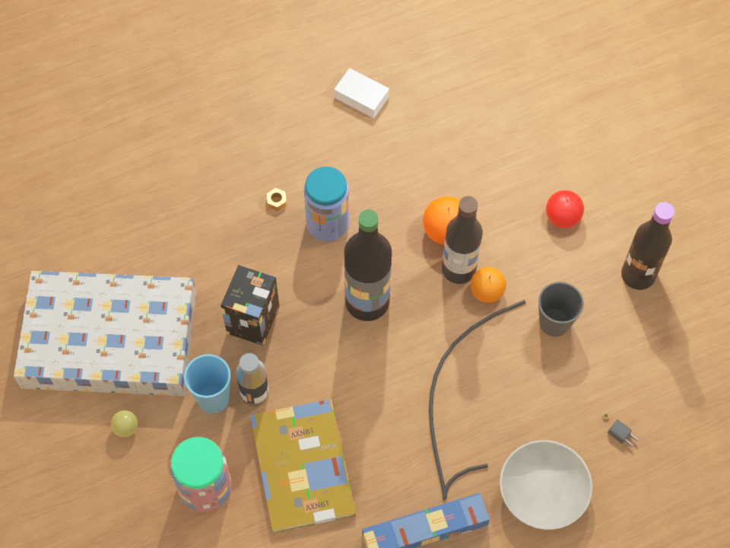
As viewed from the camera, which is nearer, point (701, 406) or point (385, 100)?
point (701, 406)

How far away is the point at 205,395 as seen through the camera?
2326 millimetres

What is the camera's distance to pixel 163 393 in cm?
232.0

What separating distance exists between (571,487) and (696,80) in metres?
0.824

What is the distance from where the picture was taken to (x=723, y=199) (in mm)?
2493

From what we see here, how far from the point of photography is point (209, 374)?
230.3 cm

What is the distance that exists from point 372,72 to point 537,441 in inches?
30.32

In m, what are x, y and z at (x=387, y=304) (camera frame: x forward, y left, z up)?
(2.374, -0.038, -0.050)

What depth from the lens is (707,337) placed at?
7.804ft

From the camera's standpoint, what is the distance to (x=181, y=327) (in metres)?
2.321

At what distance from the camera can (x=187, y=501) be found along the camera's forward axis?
220.6cm

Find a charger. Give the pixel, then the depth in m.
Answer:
(620,432), 2.285 m

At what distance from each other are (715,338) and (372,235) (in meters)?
0.640

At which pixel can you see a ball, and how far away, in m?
(124, 423), 2.265 m

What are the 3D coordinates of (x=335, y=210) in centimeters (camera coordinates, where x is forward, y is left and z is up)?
(235.2, 4.9, 10.5)

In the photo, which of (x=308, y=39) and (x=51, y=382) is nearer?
(x=51, y=382)

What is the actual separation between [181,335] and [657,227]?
787mm

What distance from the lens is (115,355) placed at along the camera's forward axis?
2.300 metres

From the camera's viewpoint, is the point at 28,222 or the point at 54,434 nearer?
the point at 54,434
